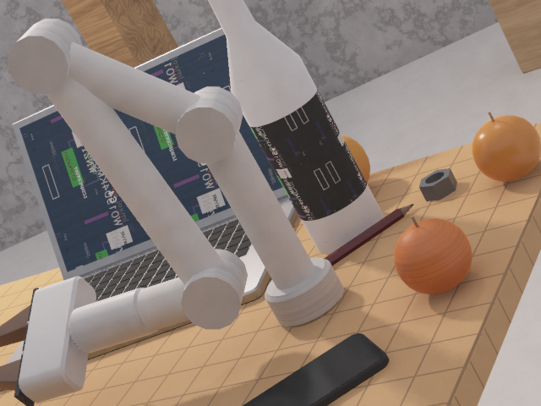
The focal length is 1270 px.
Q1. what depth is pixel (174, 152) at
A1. 151 cm

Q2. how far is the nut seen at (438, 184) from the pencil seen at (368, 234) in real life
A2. 8 cm

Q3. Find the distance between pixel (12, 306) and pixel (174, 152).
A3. 32 cm

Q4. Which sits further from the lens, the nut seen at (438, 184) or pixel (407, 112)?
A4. Pixel (407, 112)

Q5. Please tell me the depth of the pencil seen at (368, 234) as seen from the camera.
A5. 124 cm

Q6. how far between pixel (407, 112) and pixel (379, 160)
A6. 33 cm

